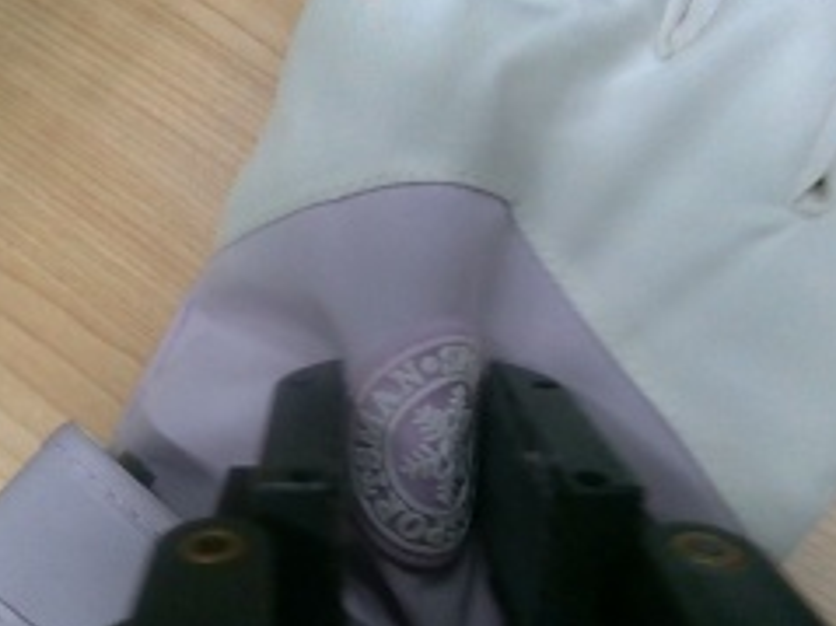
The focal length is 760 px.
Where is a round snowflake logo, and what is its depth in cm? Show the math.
Position in the image: (414, 403)
Endpoints: (406, 561), (417, 348)
Span in pixels = √((417 − 406)² + (561 − 348)²) = 213 px
Actual span ≈ 3.0 cm
Distance from the camera = focal length × actual span ÷ span in pixels = 760 × 3.0 ÷ 213 = 10.7 cm
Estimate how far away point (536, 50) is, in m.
0.128
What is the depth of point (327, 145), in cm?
11.9
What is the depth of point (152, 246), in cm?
18.0
